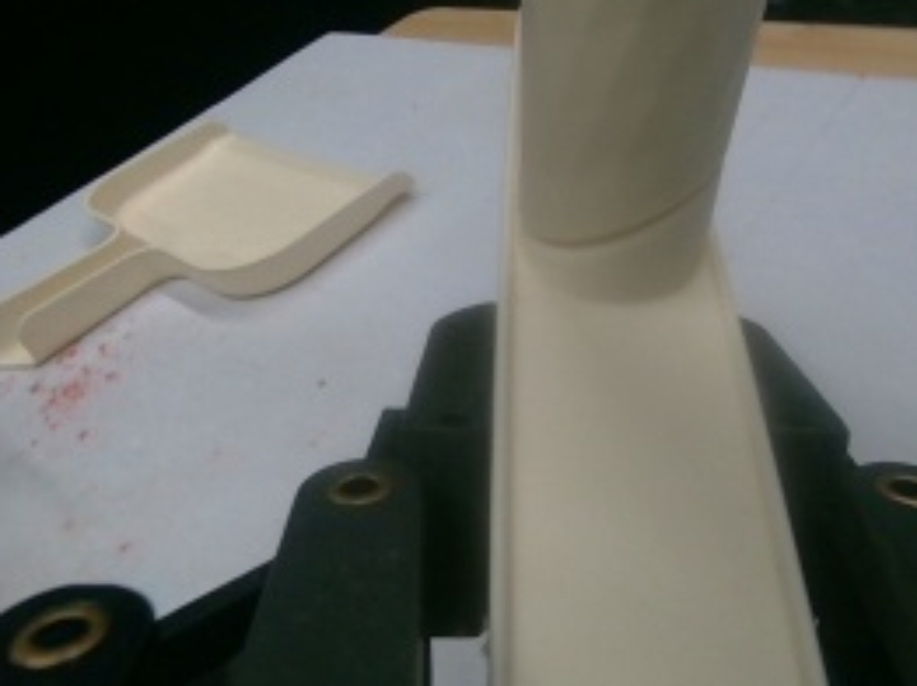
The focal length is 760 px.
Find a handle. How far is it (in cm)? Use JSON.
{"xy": [40, 320], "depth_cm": 32.5}
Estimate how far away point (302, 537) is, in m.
0.066
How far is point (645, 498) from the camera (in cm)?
7.6
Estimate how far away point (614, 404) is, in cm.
8.3
